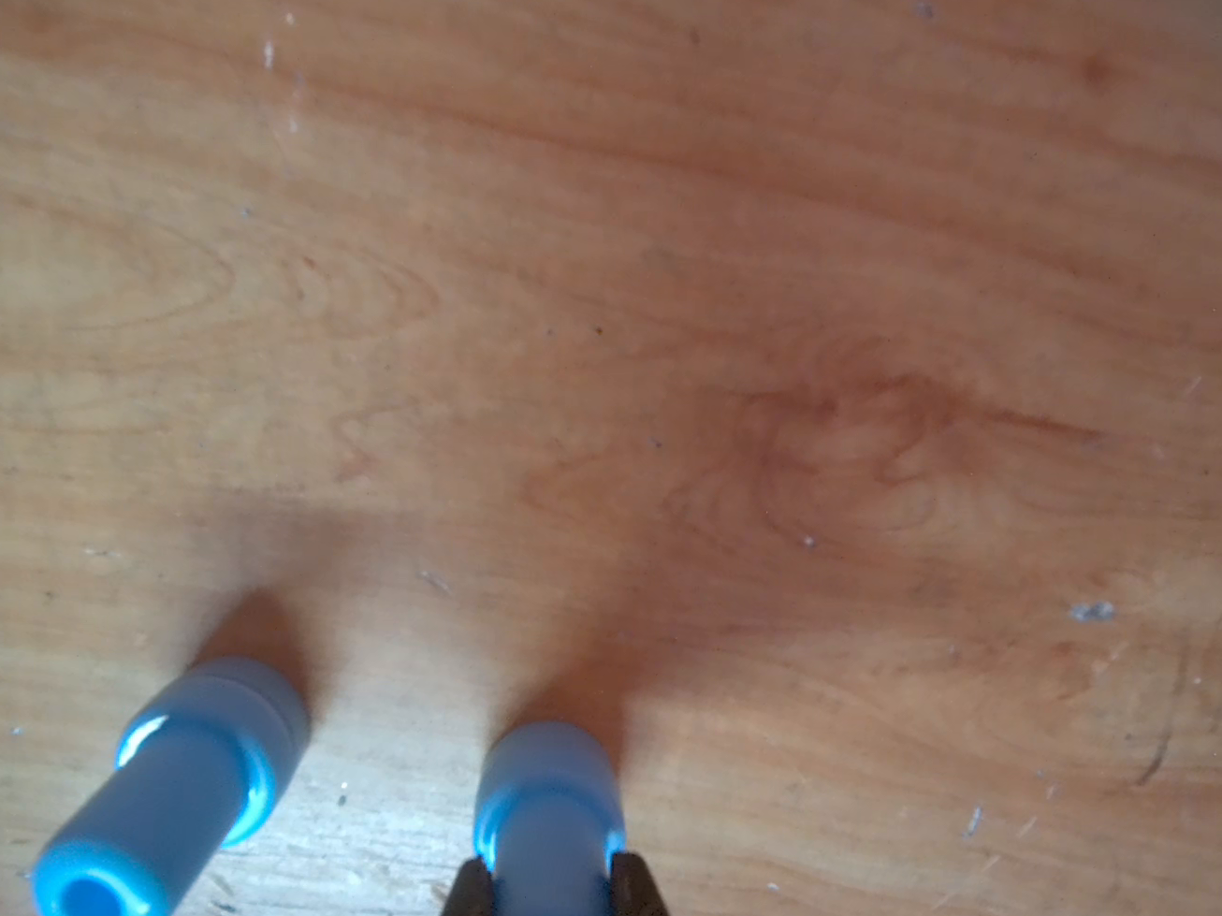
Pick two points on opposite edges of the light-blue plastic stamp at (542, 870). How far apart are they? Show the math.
True span ≈ 1.7 cm
Edge pixels: (489, 870), (611, 870)
Span in the image = 611 − 489 = 122 px
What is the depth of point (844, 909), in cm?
12.8
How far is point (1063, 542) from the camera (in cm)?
11.2
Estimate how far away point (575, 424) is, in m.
0.106
